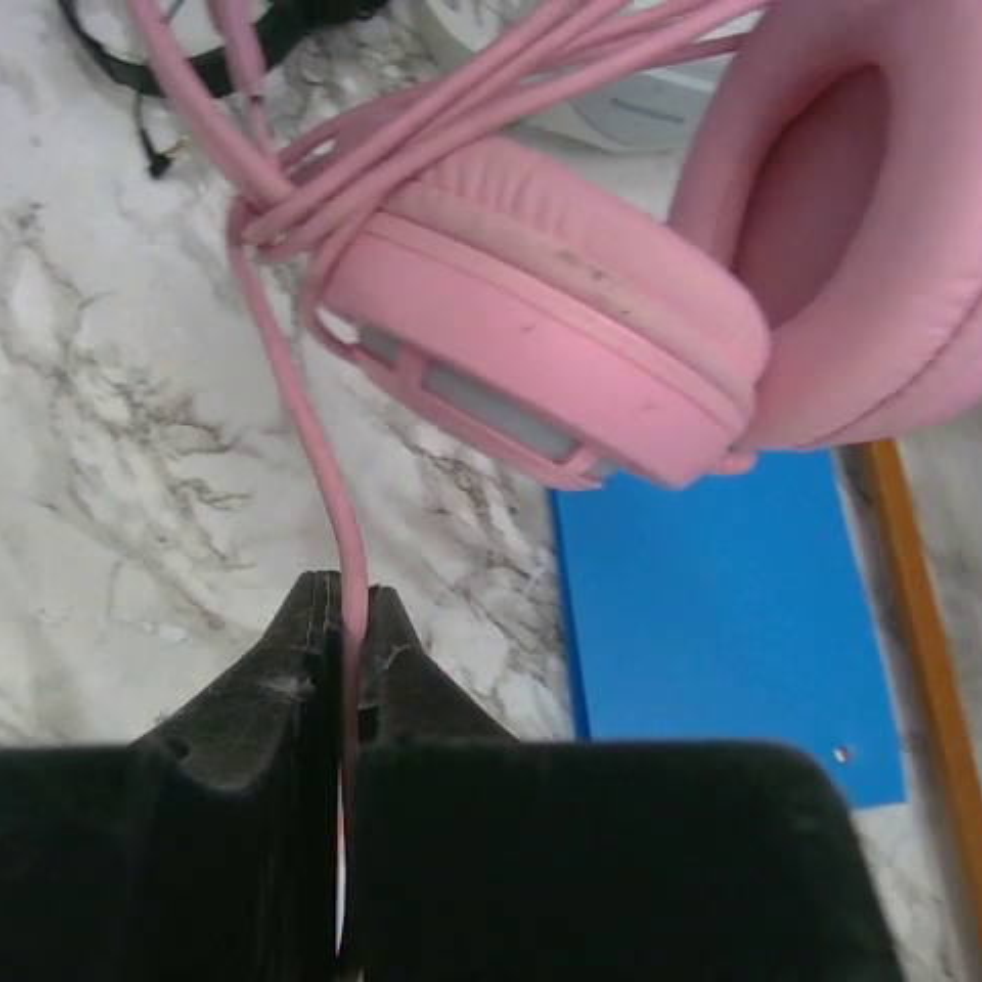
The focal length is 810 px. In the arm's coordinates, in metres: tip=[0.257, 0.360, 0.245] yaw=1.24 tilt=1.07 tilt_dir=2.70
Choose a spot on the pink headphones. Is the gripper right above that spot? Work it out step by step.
Pink headphones: at (835, 287)
Spot straight below the gripper: (290, 631)
Gap right in the image ~ 0.091 m
Gap up in the image ~ 0.060 m
Image right, in the arm's axes = (cos(yaw), sin(yaw)) = (cos(1.24), sin(1.24)) = (0.325, 0.946)
Image up, in the arm's axes = (-sin(yaw), cos(yaw)) = (-0.946, 0.325)
Move = gap right * image right + gap up * image up = 0.091 * (0.325, 0.946) + 0.060 * (-0.946, 0.325) = (-0.027, 0.106) m
Target = tip + move = (0.257, 0.360) + (-0.027, 0.106) = (0.230, 0.466) m
Distance to move = sqrt((-0.027)**2 + 0.106**2) = 0.109 m
Lined up (within 0.02 m)? 0.109 >= 0.02, so no
